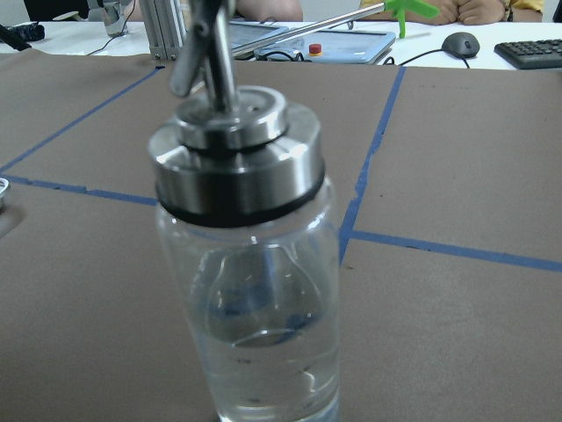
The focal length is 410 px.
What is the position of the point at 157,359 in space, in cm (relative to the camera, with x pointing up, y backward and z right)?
(-9.2, -25.0, -7.7)

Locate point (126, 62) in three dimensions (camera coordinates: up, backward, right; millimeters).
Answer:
(270, -746, -285)

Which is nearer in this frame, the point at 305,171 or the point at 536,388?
the point at 305,171

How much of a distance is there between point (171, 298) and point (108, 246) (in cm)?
8.9

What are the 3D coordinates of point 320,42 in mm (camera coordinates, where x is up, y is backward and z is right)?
(410, -998, 93)

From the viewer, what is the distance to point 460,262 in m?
0.296

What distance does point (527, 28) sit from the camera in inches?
41.65

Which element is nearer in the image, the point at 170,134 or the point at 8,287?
the point at 170,134

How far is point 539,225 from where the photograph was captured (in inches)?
12.64

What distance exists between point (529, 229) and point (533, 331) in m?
0.101

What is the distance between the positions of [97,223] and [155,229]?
5.9 centimetres

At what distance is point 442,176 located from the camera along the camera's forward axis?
385mm

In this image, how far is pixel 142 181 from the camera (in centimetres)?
41.7

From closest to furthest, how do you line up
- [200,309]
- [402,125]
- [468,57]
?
[200,309]
[402,125]
[468,57]

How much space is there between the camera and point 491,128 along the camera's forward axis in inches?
17.77

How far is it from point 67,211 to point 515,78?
1.916ft

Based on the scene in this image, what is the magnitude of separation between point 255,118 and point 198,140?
1.6 centimetres

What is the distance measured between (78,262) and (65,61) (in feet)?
2.050

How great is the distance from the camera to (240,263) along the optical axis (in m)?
0.122

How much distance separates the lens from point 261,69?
66.6 centimetres

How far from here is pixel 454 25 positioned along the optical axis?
44.23 inches

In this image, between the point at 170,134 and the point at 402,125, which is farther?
the point at 402,125

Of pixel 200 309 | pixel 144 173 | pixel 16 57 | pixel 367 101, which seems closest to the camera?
pixel 200 309
